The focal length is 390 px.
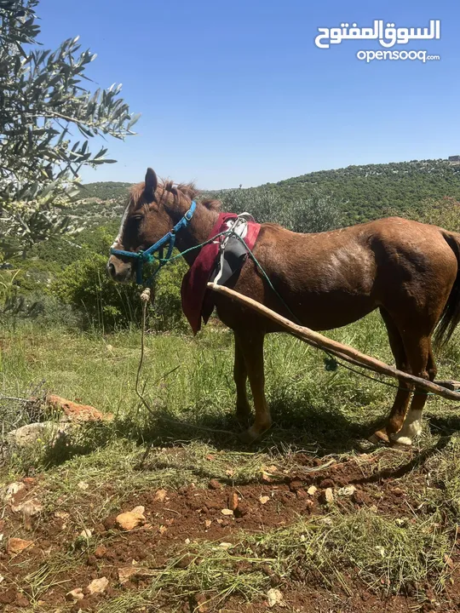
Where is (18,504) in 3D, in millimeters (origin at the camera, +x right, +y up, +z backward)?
(-1394, -1304, -2557)

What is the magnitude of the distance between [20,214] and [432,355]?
10.5ft

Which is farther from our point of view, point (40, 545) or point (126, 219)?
point (126, 219)

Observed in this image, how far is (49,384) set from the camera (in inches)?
189

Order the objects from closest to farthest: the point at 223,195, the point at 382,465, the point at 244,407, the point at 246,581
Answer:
the point at 246,581
the point at 382,465
the point at 244,407
the point at 223,195

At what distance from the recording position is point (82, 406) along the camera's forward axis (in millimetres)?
3906

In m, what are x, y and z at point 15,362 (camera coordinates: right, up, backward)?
(-2.70, -0.70, -4.90)

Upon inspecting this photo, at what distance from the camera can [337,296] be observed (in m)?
3.04

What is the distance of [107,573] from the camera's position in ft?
6.78

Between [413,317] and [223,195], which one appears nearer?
[413,317]

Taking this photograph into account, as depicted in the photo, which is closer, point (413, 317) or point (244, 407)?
point (413, 317)

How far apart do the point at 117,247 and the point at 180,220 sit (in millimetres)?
560

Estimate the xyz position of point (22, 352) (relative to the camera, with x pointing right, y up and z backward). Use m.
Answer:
(-2.70, -0.59, -5.05)

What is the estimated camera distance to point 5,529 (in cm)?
239

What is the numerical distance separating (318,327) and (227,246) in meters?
1.02

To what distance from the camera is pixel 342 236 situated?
10.3 feet

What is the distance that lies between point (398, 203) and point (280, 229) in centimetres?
2949

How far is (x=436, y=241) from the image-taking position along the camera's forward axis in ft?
9.71

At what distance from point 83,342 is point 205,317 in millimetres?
5311

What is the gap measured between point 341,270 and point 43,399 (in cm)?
297

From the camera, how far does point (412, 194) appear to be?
104ft

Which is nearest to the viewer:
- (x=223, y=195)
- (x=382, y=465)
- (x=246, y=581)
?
(x=246, y=581)

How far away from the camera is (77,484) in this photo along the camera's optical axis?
2.71 m
